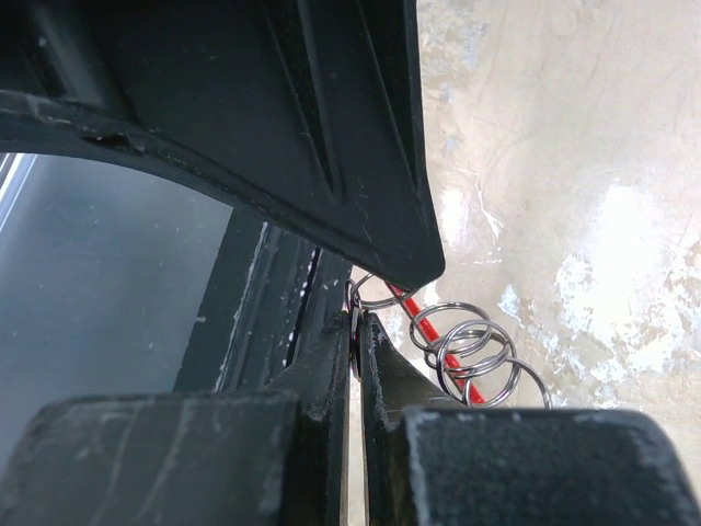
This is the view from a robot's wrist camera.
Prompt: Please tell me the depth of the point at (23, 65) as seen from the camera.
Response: 62 millimeters

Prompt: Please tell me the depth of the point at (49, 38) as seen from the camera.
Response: 61 millimeters

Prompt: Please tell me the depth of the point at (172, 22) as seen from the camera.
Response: 75 millimeters

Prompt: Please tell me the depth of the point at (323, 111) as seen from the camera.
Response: 88 millimeters

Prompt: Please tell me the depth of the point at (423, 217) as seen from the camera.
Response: 109 millimeters

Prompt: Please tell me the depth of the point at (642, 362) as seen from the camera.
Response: 294 millimeters

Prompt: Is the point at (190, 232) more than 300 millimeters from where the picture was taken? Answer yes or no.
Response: yes

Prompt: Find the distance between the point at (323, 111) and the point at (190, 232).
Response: 427 millimeters

